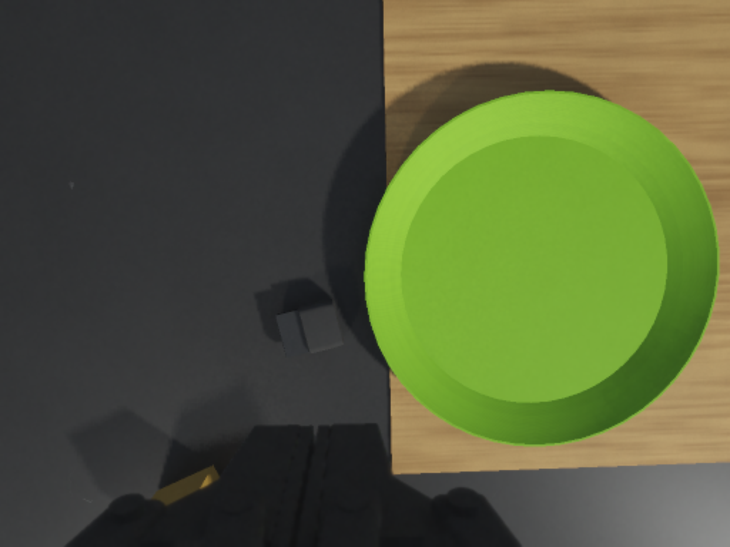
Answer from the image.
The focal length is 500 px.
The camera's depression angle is 84°.
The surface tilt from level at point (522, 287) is 0°.
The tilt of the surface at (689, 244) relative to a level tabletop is 32°.
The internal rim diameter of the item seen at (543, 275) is 184 millimetres.
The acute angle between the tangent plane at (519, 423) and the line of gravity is 57°.
